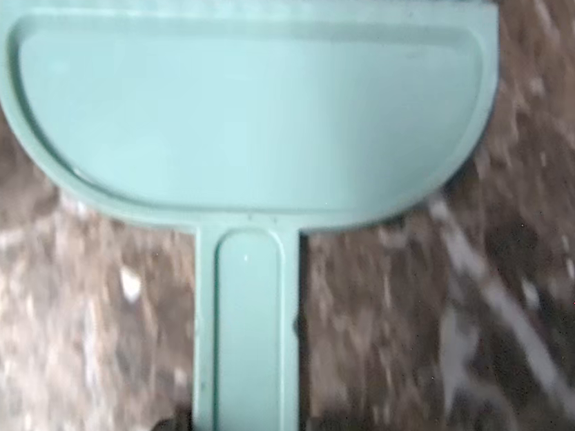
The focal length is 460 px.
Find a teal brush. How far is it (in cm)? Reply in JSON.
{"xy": [248, 38], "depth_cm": 11.8}
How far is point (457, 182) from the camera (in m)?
0.11
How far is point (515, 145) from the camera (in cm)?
11.6
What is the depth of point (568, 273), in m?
0.11
